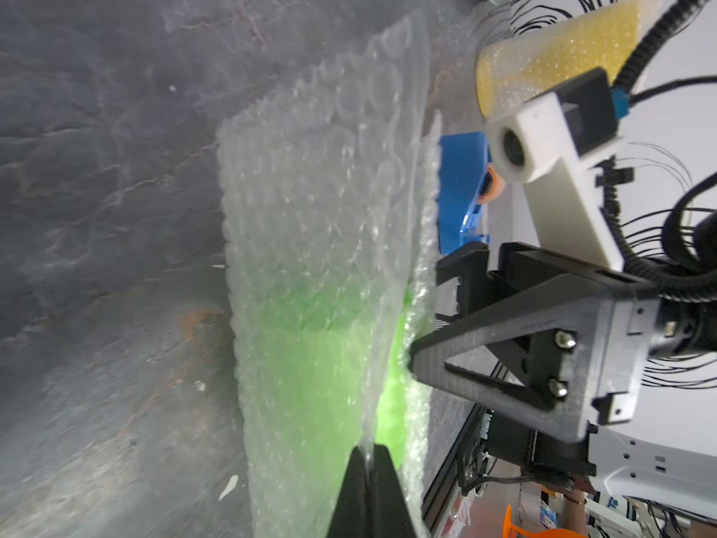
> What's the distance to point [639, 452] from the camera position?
13.6 inches.
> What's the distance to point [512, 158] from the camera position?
6.0 inches.
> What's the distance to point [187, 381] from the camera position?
5.5 inches.
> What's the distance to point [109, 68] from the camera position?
4.5 inches.
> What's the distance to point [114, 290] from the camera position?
4.7 inches.
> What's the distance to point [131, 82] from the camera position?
4.7 inches.
